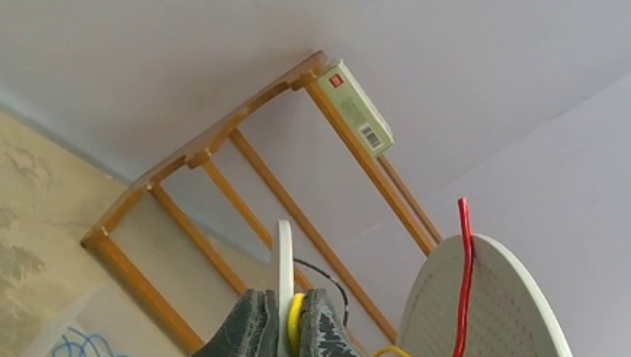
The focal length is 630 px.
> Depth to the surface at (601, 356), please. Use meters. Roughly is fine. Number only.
0.80
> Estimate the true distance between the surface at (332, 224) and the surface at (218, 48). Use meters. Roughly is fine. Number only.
0.40
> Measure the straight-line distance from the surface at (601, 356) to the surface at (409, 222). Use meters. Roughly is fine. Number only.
0.33
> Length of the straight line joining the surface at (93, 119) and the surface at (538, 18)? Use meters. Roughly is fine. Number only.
0.58
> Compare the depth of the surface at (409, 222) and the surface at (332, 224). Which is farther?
surface at (332, 224)
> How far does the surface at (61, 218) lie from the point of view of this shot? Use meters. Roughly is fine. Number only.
0.67
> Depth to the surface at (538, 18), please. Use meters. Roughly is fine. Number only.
0.81
